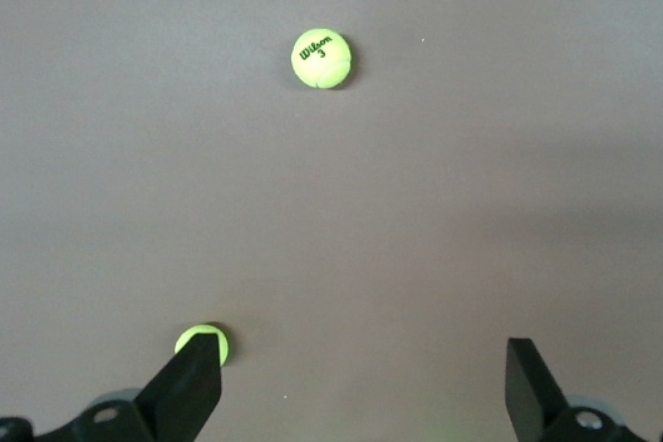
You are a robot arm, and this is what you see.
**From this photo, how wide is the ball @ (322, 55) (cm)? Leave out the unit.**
6.7

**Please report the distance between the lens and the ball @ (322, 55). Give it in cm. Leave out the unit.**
54.7

